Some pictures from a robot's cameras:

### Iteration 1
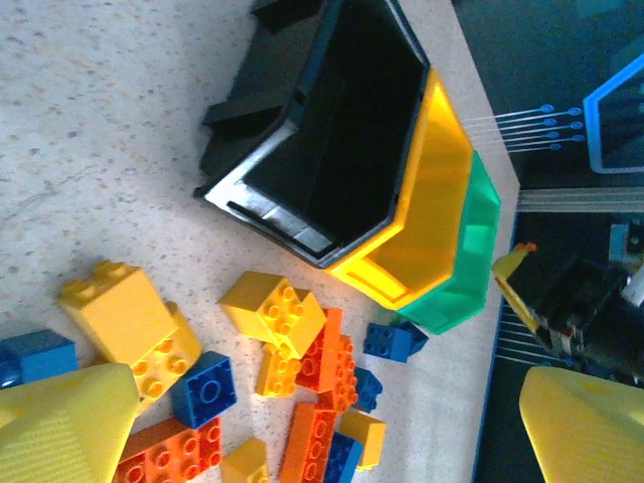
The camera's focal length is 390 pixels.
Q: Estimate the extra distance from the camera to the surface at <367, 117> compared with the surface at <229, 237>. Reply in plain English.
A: 5.5 centimetres, approximately.
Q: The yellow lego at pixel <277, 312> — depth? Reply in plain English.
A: I'd say 24.2 centimetres.

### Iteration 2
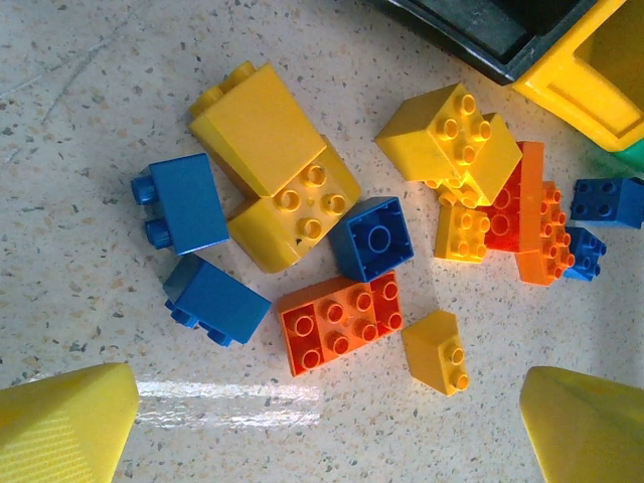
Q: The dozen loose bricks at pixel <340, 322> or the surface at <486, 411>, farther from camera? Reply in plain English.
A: The surface at <486, 411> is further.
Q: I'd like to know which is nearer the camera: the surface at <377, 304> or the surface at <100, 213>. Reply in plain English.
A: The closer one is the surface at <100, 213>.

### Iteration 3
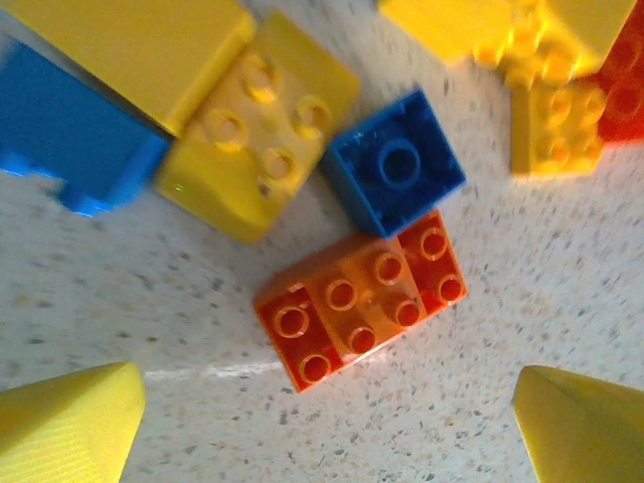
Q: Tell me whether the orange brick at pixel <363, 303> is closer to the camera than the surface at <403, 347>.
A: Yes
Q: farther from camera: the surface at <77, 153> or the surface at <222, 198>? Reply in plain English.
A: My answer is the surface at <222, 198>.
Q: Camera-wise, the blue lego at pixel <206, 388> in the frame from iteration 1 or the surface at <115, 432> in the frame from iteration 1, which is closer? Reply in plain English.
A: The surface at <115, 432> in the frame from iteration 1, by the look of it.

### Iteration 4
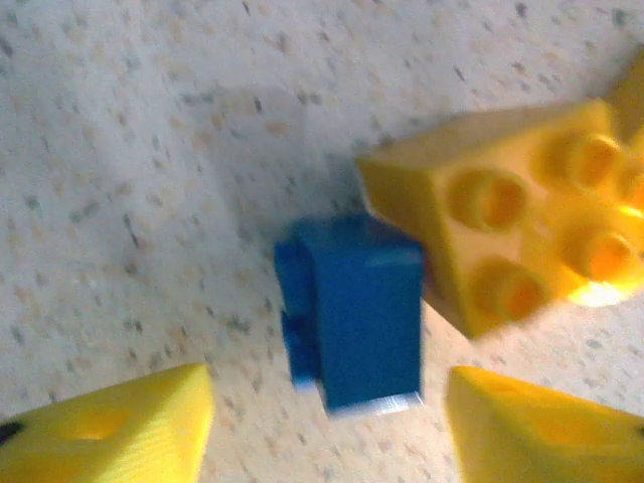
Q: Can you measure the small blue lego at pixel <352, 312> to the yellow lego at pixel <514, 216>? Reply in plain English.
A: Just about 3.1 centimetres.
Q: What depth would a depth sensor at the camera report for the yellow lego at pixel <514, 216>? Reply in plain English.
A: I'd estimate 6.1 centimetres.
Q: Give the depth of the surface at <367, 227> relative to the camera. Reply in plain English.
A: Roughly 8.3 centimetres.

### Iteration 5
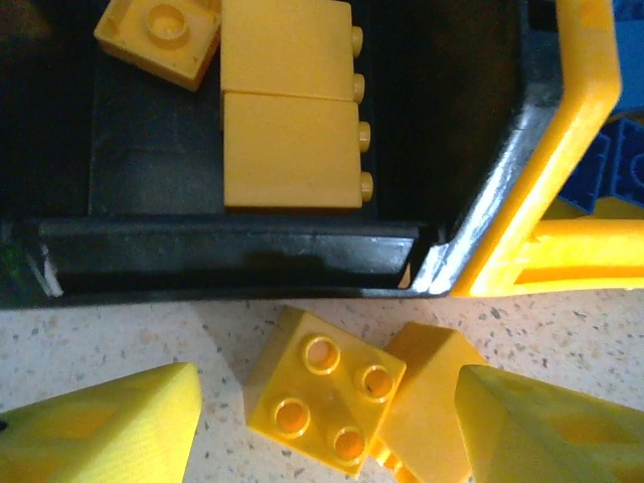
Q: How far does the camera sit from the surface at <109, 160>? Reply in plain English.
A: Close to 12.7 centimetres.
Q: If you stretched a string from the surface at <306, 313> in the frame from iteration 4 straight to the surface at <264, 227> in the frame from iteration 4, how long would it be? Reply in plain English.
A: Looks like 2.6 centimetres.
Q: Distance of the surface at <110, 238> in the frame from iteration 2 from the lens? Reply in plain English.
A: The surface at <110, 238> in the frame from iteration 2 sits about 14.9 centimetres away.
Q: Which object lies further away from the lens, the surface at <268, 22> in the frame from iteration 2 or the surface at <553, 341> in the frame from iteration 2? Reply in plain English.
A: the surface at <553, 341> in the frame from iteration 2
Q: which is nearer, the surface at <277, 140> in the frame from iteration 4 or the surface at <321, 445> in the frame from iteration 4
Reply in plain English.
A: Looks like the surface at <277, 140> in the frame from iteration 4.
